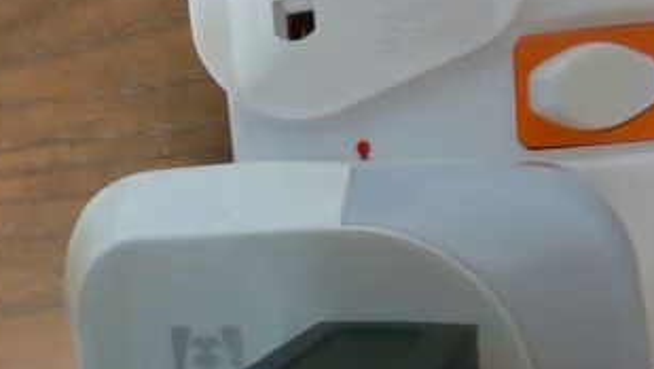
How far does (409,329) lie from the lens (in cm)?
6.5

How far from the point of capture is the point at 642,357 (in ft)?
0.23

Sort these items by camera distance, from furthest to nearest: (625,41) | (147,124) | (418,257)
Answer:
(147,124), (625,41), (418,257)

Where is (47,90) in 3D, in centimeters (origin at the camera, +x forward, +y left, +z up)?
(14.5, 6.1, 2.0)

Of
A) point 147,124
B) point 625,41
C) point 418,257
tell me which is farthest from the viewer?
point 147,124

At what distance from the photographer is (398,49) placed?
0.321 ft

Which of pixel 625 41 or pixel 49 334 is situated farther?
pixel 49 334

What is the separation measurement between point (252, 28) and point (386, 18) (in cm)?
2.0

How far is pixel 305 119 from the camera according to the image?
0.10m

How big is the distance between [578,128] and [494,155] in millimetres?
11

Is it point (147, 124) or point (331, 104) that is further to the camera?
point (147, 124)

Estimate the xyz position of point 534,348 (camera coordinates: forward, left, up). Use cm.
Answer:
(6.7, -2.0, -1.6)

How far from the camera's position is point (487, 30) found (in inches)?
3.74

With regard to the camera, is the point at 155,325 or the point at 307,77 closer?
the point at 155,325

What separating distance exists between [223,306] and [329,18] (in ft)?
0.15

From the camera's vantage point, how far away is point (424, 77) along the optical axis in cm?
9.8

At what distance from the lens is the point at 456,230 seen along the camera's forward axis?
7.1 centimetres

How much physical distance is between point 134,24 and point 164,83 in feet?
0.04

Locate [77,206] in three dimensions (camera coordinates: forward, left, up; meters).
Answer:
(0.146, 0.055, -0.005)

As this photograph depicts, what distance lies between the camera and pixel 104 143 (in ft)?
0.47

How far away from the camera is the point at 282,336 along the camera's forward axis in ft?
0.23

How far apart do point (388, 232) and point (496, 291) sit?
0.039ft

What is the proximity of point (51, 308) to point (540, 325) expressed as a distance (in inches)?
4.62
